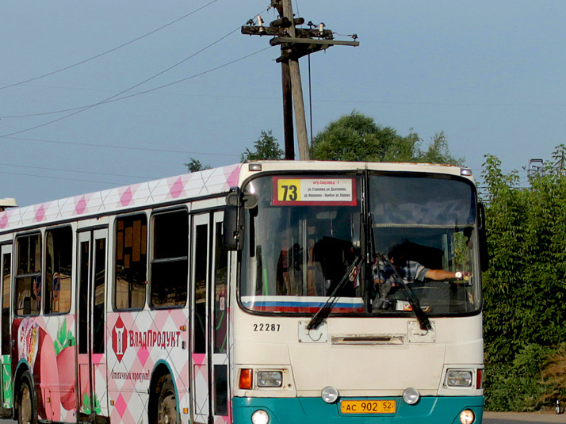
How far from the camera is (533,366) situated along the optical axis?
22.6 meters

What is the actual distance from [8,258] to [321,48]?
12.6 m

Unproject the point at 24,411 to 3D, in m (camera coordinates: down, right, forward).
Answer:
(2.56, -3.30, 16.47)

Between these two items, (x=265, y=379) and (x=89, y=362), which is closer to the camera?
(x=265, y=379)

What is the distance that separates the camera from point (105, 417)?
1414 cm

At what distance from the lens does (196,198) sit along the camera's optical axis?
12.6m

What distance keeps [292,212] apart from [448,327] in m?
1.81

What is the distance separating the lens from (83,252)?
14.8 meters

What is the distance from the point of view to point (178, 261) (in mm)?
12872

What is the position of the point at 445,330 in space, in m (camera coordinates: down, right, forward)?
(1.09, 1.51, 12.07)

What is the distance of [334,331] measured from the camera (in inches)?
463

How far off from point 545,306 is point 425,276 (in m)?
11.3

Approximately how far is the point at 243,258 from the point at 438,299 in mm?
1898

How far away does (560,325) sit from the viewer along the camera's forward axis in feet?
75.1

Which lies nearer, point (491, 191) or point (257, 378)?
point (257, 378)

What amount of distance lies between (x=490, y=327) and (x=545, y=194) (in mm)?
2564

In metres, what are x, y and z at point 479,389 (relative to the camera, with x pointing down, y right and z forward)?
(1.66, 1.84, 12.21)

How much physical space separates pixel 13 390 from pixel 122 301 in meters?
3.68

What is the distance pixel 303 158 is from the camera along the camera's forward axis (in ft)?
86.8

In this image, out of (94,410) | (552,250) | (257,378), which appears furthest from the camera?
(552,250)

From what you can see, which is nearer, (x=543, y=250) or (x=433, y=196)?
(x=433, y=196)

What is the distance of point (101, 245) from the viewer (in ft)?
47.3

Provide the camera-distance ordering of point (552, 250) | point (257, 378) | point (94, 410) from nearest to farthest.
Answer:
point (257, 378) → point (94, 410) → point (552, 250)
